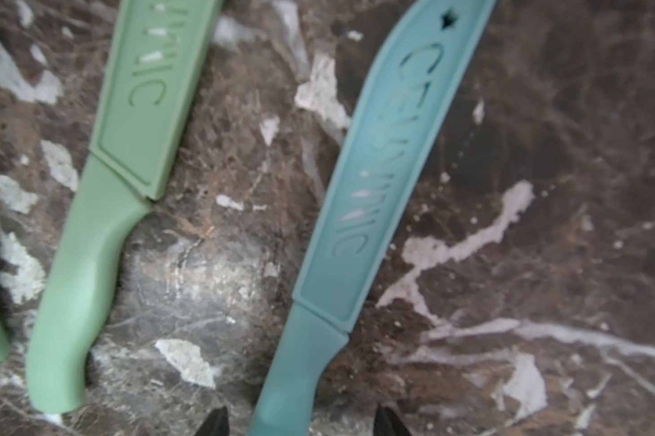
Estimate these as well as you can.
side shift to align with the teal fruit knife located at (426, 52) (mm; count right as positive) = 27
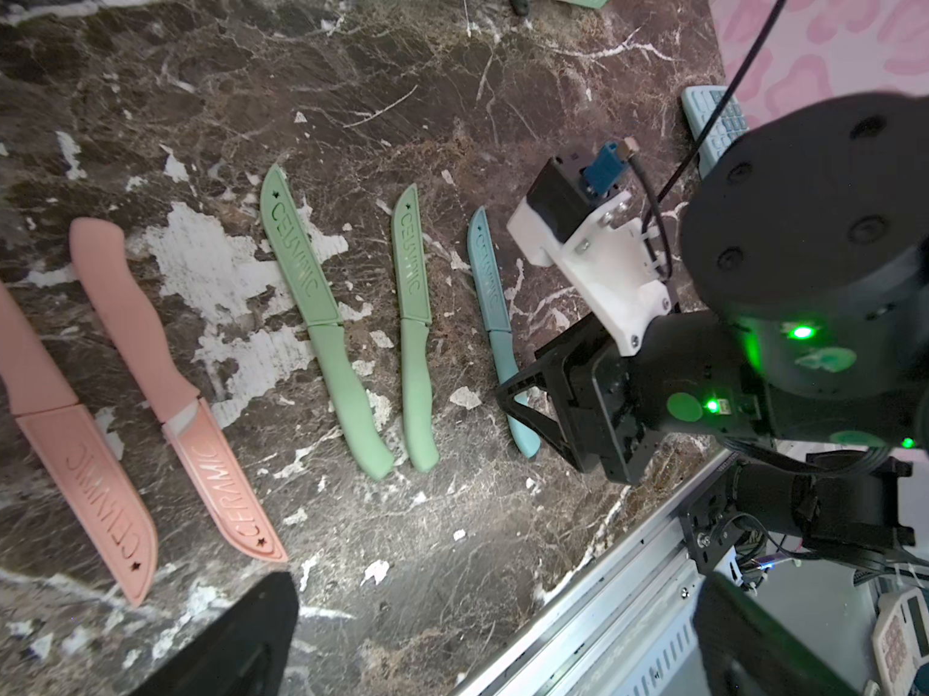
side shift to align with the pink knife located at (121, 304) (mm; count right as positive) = -165
